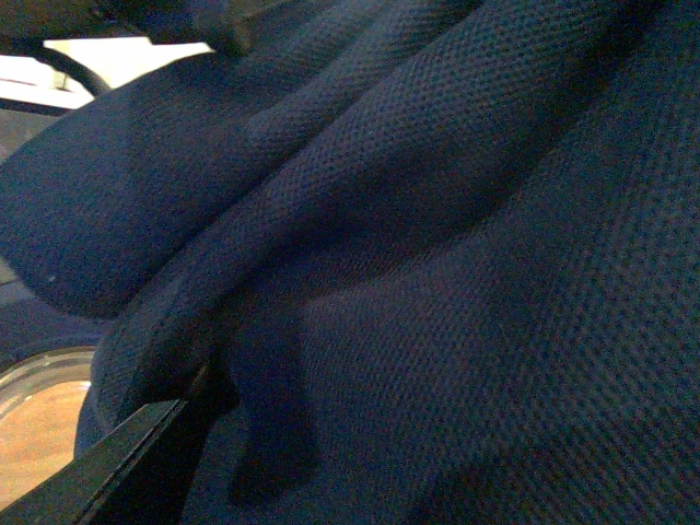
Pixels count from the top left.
depth of the spot at pixel (401, 233)
Tell me briefly.
The distance from the camera to the spot at pixel (401, 233) is 7.1 centimeters.
please estimate depth for the spot at pixel (198, 496)
Tell me briefly.
The depth of the spot at pixel (198, 496) is 8.1 centimeters.
Can you tell how far the spot at pixel (114, 502) is from the camera? Tell me briefly.
Relative to the camera, the spot at pixel (114, 502) sits at a depth of 6.3 centimeters.
What distance separates the spot at pixel (195, 94) from the camera? Tell me briefly.
In this image, the depth of the spot at pixel (195, 94) is roughly 7.7 centimeters.
Give me the range from the camera to the spot at pixel (328, 359). Tell me briefly.
Relative to the camera, the spot at pixel (328, 359) sits at a depth of 7.7 centimeters.
How far apart are the spot at pixel (328, 359) and the spot at pixel (198, 496) in real space, point to point? Tell me briefly.
distance from the spot at pixel (328, 359) to the spot at pixel (198, 496) is roughly 3.6 centimeters
